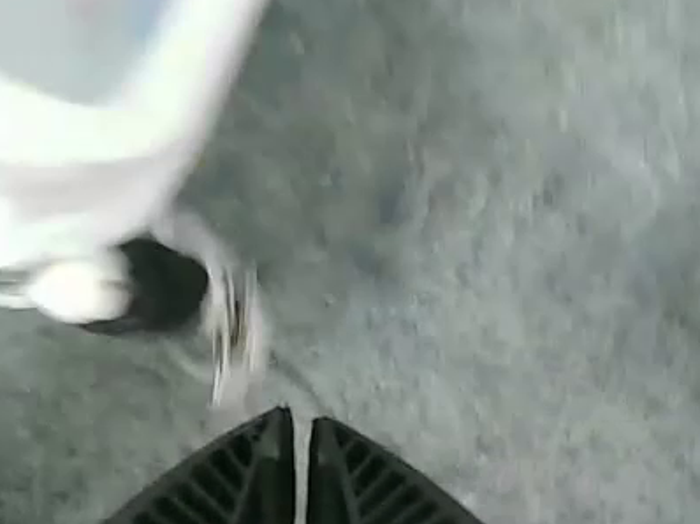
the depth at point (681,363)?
Looks like 25.6 cm.
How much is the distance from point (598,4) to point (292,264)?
Somewhere around 12.7 cm.
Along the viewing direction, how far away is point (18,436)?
It's roughly 26.4 cm from the lens.
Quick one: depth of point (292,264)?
It's 25.9 cm away.
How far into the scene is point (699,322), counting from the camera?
That's 25.5 cm.
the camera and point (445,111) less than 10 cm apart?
no
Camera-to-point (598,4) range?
Approximately 25.4 cm.
